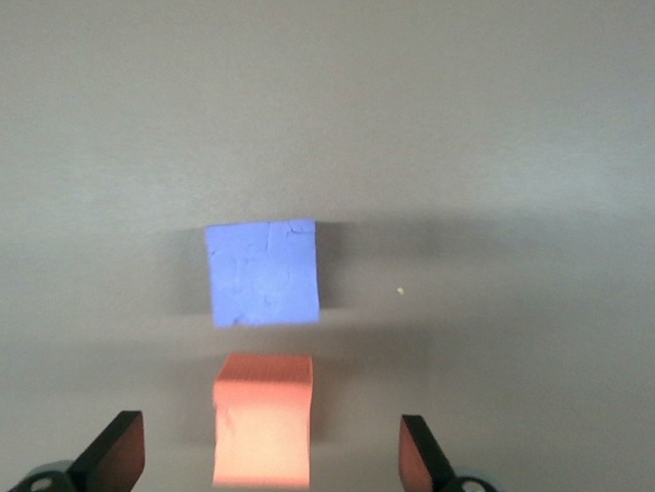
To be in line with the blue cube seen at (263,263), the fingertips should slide 1.0 cm to the left.
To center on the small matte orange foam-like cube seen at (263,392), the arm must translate left.
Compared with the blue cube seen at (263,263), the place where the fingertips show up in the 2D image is lower.
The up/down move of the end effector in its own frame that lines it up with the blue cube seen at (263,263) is 6.1 cm up.
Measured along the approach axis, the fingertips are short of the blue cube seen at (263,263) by 8.6 cm.
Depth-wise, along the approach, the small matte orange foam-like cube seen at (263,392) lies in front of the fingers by 8.7 cm.
